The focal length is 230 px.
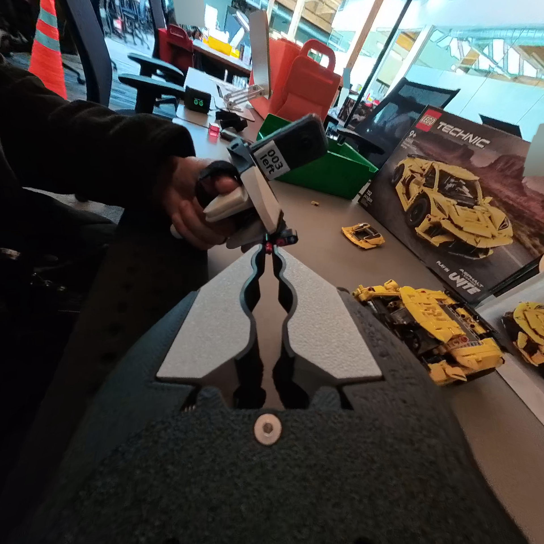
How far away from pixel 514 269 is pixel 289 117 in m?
0.97

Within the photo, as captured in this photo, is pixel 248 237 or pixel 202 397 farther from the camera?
pixel 248 237

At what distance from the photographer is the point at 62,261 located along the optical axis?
0.849 feet

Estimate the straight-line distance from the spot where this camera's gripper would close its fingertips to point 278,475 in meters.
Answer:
0.12

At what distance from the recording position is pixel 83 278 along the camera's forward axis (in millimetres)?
266

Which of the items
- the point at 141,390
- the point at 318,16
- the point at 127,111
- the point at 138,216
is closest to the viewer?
the point at 141,390

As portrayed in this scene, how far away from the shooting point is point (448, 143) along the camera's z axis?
0.49 metres

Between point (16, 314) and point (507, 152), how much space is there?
73.8 centimetres

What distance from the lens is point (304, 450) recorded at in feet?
0.15

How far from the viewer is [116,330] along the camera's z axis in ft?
0.57

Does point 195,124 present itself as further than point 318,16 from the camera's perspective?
No

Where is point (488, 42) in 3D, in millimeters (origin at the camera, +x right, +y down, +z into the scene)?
(3472, -3686, 3663)

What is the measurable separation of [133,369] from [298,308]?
0.06m

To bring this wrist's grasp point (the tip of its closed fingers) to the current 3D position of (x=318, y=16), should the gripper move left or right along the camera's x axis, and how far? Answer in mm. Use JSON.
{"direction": "right", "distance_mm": 985}

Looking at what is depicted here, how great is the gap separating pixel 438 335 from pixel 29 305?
38.8 centimetres

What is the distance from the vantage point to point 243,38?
3199 mm

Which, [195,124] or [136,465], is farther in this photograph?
[195,124]

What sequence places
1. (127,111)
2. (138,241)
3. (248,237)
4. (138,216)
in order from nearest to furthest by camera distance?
(248,237) < (138,241) < (138,216) < (127,111)

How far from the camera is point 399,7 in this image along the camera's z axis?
4126 mm

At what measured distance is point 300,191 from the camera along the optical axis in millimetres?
584

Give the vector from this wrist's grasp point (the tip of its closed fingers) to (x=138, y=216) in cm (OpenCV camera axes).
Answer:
(-15.8, -5.1, 12.1)

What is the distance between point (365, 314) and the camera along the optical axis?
0.08m

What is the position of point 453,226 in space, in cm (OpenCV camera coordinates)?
(38.5, -9.7, 48.5)

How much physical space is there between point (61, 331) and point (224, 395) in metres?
0.24

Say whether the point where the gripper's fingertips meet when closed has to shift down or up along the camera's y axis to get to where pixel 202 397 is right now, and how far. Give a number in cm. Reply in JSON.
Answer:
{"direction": "down", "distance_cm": 4.7}

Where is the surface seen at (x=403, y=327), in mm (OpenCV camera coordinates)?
(152, 64, 264)

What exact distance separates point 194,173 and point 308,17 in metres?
7.07
